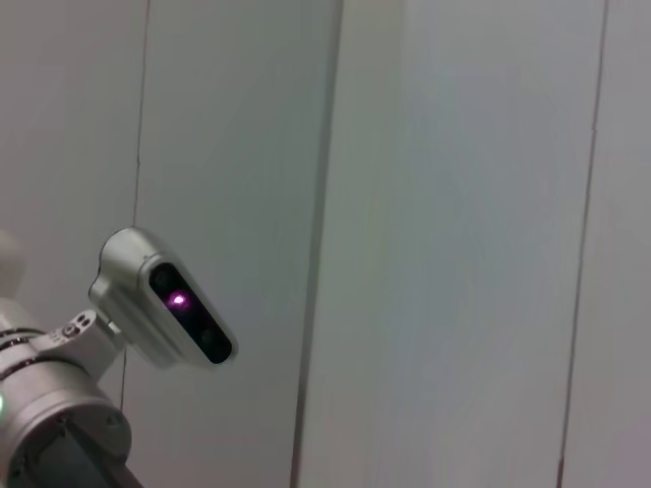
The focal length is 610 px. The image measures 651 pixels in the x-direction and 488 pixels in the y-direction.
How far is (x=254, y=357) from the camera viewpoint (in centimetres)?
128.5

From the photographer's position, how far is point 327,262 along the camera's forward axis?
44.37 inches

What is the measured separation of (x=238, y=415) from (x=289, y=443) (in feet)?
0.408

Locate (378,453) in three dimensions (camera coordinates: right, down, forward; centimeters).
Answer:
(6.1, 27.4, 81.5)

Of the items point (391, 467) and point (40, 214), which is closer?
point (391, 467)

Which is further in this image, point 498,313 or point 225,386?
point 225,386

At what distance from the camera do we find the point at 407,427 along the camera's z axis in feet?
2.401

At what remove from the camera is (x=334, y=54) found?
1.255 m

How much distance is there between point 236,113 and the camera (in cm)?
124.8

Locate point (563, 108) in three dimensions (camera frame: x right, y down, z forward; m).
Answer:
(0.179, -0.107, 0.481)

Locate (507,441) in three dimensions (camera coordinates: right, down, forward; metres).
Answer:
(0.150, 0.169, 0.535)

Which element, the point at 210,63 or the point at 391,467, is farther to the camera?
the point at 210,63

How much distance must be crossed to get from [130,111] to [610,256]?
1.035 metres

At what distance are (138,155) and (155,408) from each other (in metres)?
0.520

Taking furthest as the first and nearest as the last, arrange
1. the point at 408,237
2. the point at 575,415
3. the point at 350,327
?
the point at 350,327, the point at 408,237, the point at 575,415

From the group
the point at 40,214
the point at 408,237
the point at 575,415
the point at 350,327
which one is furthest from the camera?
the point at 40,214

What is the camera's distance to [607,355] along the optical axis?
42.8 centimetres

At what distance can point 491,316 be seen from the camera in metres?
0.565

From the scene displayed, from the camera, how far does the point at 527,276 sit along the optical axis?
51.6cm

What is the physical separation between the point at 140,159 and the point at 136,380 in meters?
0.452

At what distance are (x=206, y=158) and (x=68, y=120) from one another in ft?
0.897

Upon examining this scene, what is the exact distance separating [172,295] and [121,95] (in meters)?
1.004

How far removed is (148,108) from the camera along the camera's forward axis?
1234 mm
